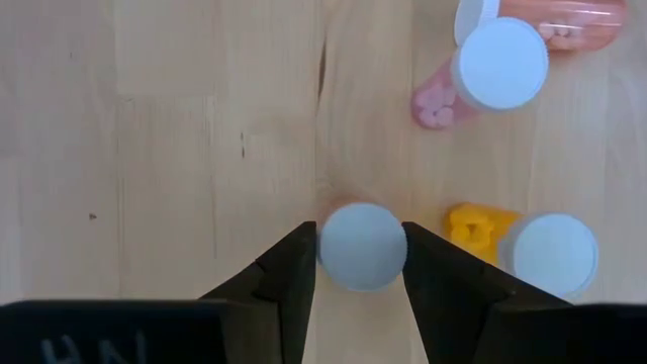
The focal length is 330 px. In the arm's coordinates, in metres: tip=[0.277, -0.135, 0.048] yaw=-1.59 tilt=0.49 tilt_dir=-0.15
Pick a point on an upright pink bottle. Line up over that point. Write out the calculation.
Upright pink bottle: at (361, 246)
Going straight down, the gripper lands at: (356, 242)
Gap right in the image: about 0.000 m
Gap up in the image: about -0.001 m
Image right, in the arm's axes = (cos(yaw), sin(yaw)) = (cos(-1.59), sin(-1.59)) = (-0.019, -1.000)
Image up, in the arm's axes = (-sin(yaw), cos(yaw)) = (1.000, -0.019)
Move = gap right * image right + gap up * image up = 0.000 * (-0.019, -1.000) + (-0.001) * (1.000, -0.019) = (-0.001, 0.000) m
New position = tip + move = (0.277, -0.135) + (-0.001, 0.000) = (0.276, -0.135) m
Length of the move = sqrt((-0.001)^2 + 0.000^2) = 0.001 m
Lined up before the move (within 0.02 m)? 0.001 < 0.02, so yes
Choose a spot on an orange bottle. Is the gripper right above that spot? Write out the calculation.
Orange bottle: at (552, 256)
Going straight down, the gripper lands at: (356, 242)
Gap right in the image: about 0.059 m
Gap up in the image: about -0.005 m
Image right, in the arm's axes = (cos(yaw), sin(yaw)) = (cos(-1.59), sin(-1.59)) = (-0.019, -1.000)
Image up, in the arm's axes = (-sin(yaw), cos(yaw)) = (1.000, -0.019)
Move = gap right * image right + gap up * image up = 0.059 * (-0.019, -1.000) + (-0.005) * (1.000, -0.019) = (-0.006, -0.059) m
New position = tip + move = (0.277, -0.135) + (-0.006, -0.059) = (0.271, -0.194) m
Length of the move = sqrt((-0.006)^2 + (-0.059)^2) = 0.059 m
Lined up (within 0.02 m)? 0.059 >= 0.02, so no
